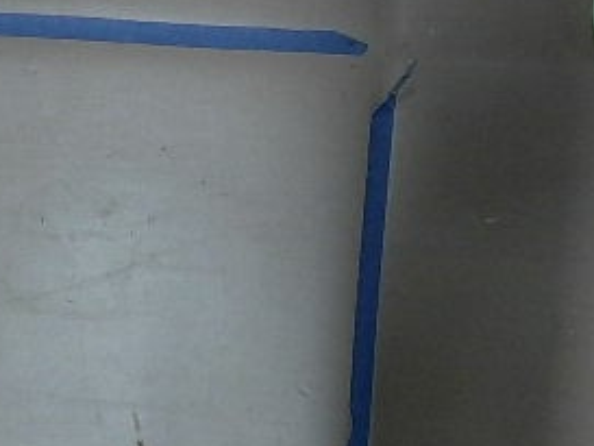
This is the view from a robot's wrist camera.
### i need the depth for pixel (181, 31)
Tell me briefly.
Somewhere near 448mm.

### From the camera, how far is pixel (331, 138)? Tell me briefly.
455mm, roughly.

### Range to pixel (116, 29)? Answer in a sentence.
It's roughly 449mm from the lens.

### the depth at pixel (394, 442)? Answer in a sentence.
I'd estimate 478mm.

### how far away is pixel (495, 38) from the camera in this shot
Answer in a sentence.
The camera is 445mm from pixel (495, 38).

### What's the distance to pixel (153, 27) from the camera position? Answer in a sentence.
It's about 448mm away.

